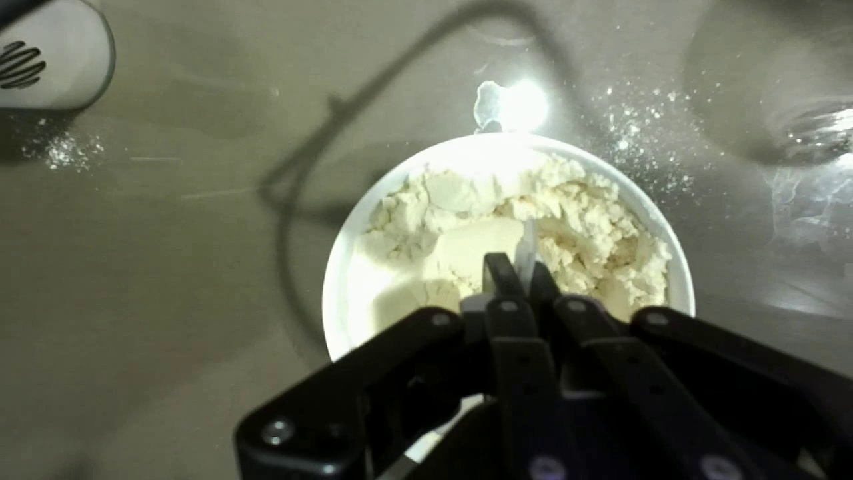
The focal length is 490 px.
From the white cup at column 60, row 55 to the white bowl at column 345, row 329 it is 0.208m.
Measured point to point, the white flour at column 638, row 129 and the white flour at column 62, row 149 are 0.344m apart.
